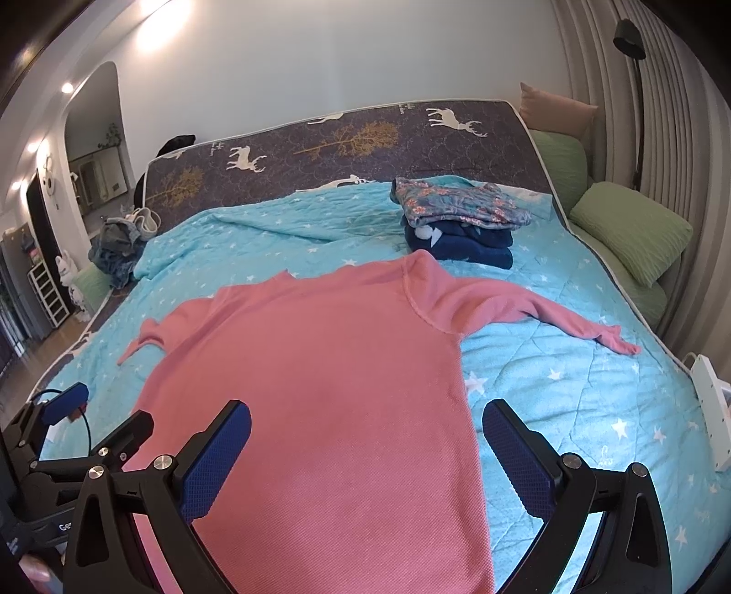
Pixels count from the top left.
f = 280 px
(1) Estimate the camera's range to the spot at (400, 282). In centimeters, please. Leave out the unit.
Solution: 37.5
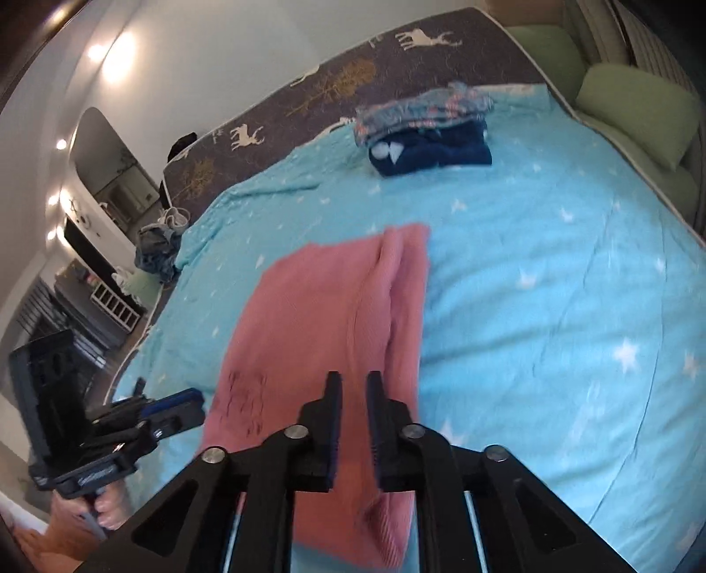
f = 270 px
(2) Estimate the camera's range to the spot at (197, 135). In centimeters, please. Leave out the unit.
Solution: 119.4
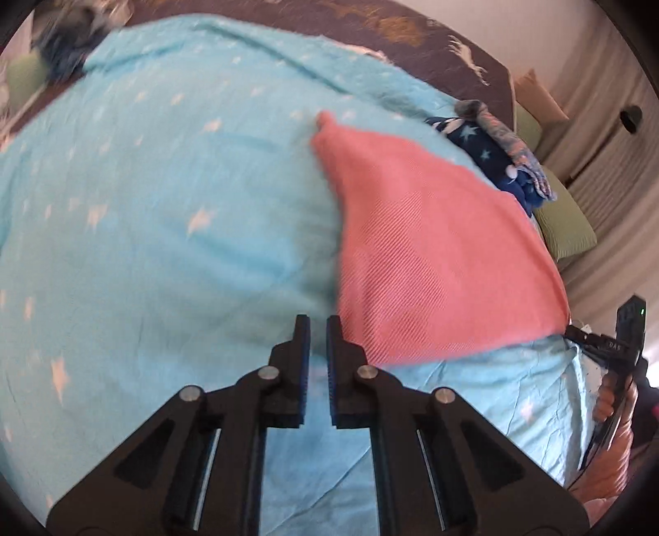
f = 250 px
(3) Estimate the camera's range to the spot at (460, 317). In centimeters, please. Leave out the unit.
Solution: 14.2
